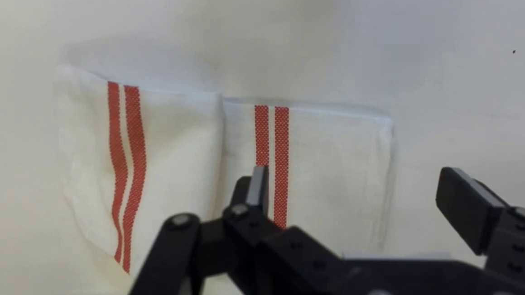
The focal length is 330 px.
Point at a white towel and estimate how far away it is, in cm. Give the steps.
Position in the image: (139, 135)
Opposite edges: (121, 265), (140, 88)
Size in the image = sqrt((140 - 121)**2 + (265 - 88)**2) = 178 px
Actual size ~ 13.4 cm
Depth = focal length * actual size / size in the image = 330 * 13.4 / 178 = 24.8 cm
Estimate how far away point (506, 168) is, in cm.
21.6
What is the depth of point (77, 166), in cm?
27.6
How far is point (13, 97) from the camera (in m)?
0.283
